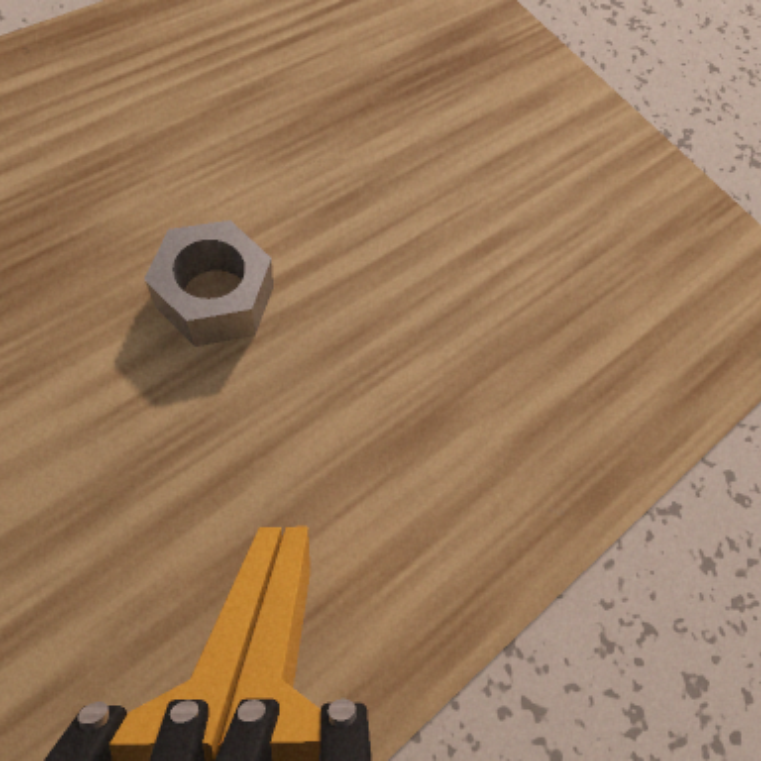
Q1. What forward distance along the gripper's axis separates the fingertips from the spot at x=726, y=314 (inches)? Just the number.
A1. 3.0

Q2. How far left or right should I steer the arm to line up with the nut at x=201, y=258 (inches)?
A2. 1.2 to the left

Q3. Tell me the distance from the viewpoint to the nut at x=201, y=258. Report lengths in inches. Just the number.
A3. 7.8

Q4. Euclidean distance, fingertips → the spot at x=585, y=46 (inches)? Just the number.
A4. 9.8

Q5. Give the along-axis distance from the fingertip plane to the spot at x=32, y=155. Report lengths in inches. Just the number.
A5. 3.1

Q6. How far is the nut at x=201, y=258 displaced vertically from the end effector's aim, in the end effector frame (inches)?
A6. 2.8 up

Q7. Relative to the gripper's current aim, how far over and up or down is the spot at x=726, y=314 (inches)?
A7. 5.9 to the right / 1.9 up

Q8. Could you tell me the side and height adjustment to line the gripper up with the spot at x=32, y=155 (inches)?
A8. 3.6 to the left / 4.0 up

